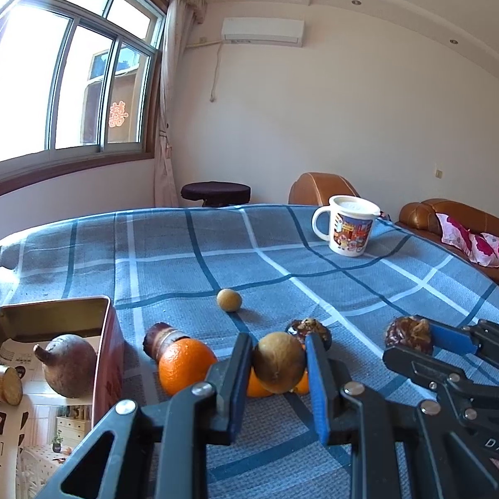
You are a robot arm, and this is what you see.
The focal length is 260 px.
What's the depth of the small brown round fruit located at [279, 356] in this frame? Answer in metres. 0.113 m
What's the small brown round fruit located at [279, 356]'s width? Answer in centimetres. 2.6 cm
